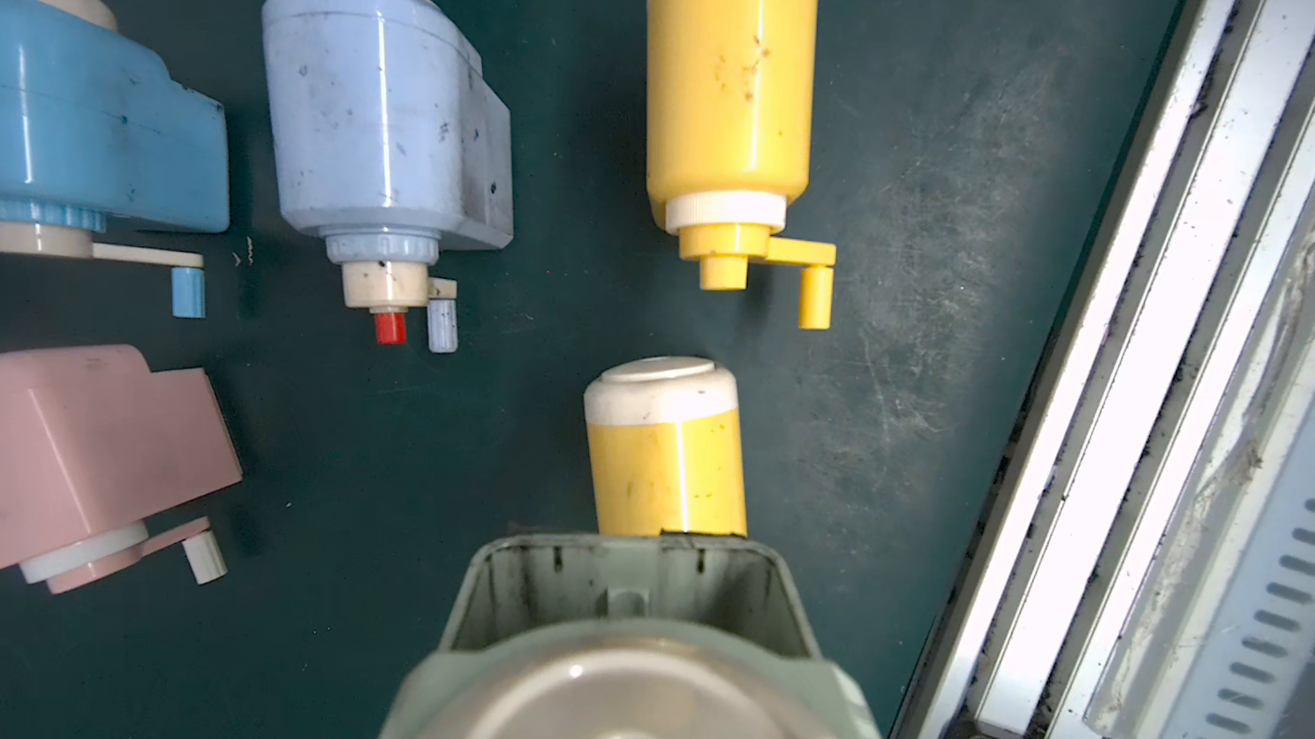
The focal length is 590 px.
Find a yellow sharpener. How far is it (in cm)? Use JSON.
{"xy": [667, 459], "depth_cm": 16.4}
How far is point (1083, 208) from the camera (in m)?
0.225
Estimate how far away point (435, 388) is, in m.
0.255
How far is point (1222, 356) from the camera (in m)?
0.225
